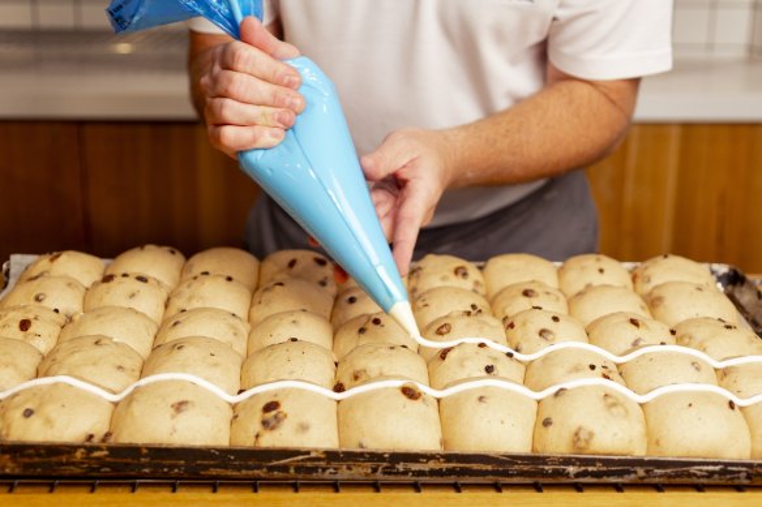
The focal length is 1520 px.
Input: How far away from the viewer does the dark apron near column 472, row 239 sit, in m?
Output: I'd estimate 1.394m.
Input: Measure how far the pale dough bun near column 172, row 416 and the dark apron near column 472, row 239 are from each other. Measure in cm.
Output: Close to 50.9cm.
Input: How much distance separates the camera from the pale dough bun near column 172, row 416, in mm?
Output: Close to 947mm.
